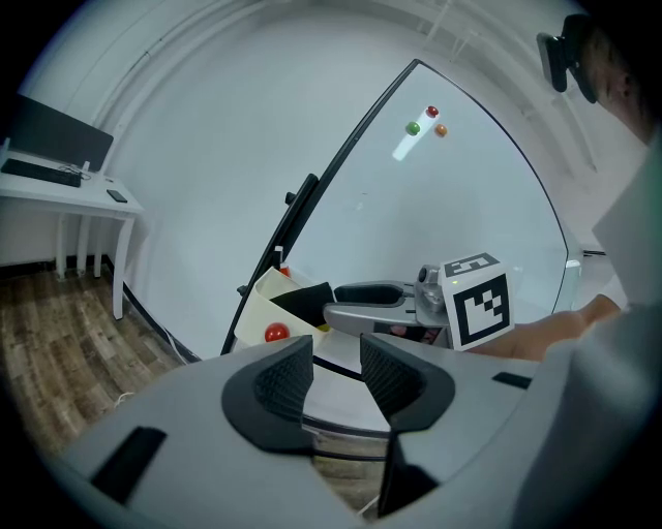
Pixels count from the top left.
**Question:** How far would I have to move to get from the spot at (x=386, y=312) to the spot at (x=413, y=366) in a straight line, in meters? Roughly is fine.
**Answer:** 0.08 meters

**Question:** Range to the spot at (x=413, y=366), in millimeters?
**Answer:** 62 millimeters

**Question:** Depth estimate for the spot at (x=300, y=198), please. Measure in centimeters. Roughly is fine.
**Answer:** 26 centimeters

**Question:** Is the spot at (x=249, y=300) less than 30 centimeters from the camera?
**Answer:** yep

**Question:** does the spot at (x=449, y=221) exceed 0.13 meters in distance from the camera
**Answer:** yep

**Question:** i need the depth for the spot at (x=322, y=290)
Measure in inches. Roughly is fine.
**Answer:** 8 inches

